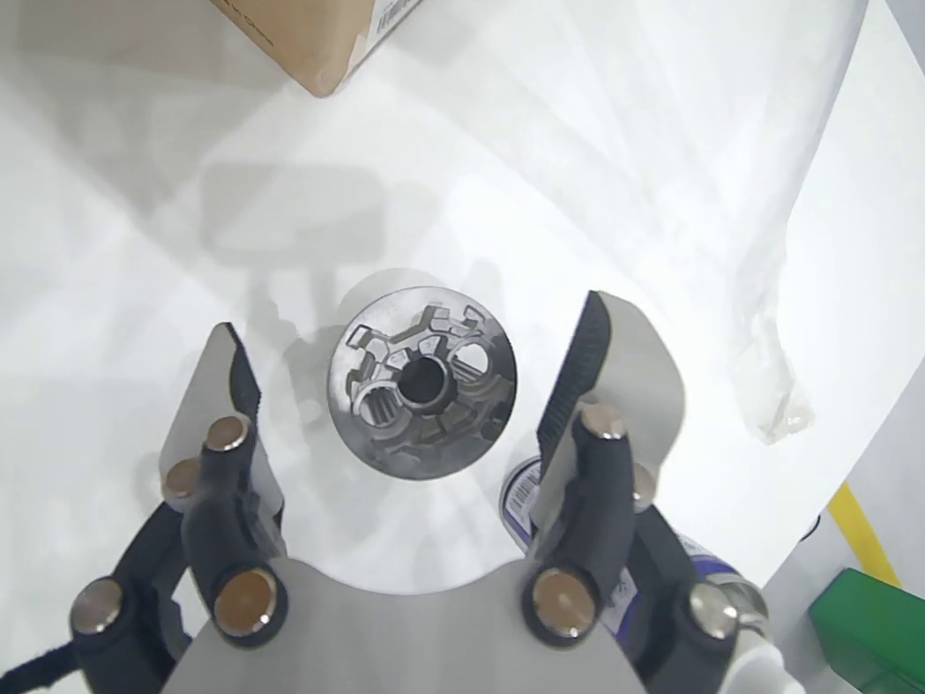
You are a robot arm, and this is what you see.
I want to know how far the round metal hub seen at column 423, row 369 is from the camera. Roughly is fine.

13 centimetres

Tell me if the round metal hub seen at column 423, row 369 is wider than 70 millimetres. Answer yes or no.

no

